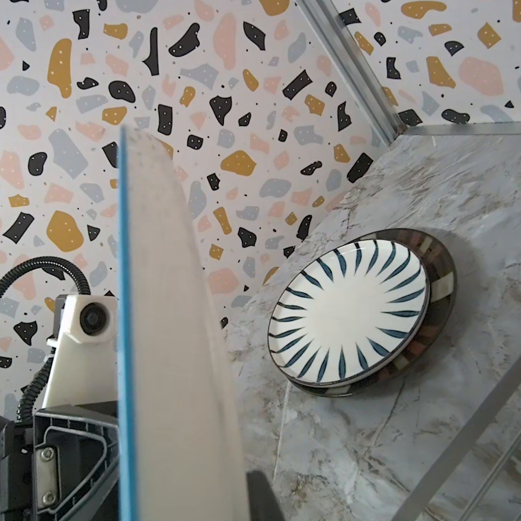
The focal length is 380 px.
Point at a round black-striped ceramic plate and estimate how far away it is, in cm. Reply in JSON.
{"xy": [349, 310], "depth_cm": 44.2}
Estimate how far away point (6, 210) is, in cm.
61.7
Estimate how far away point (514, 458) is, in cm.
27.3
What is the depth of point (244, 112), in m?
0.66
